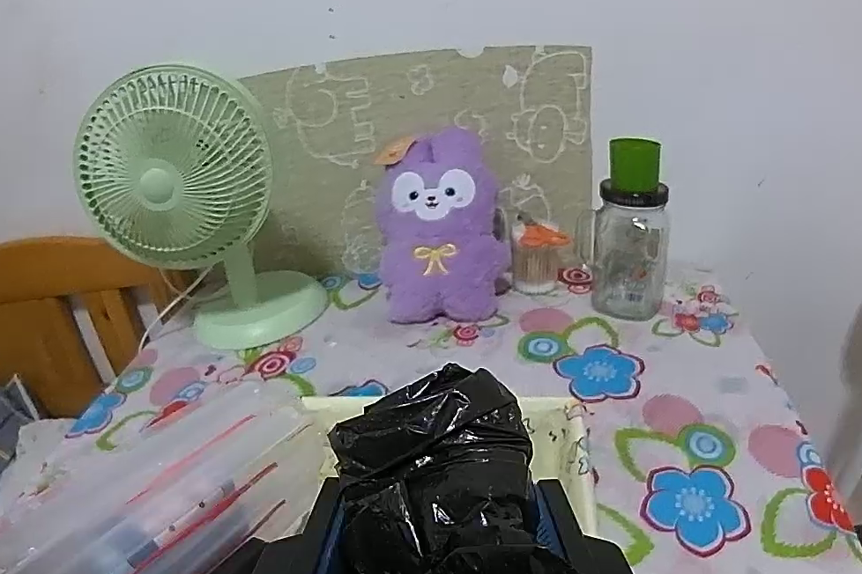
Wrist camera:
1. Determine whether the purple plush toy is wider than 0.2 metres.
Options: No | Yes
No
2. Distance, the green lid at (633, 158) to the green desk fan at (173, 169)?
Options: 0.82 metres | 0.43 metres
0.43 metres
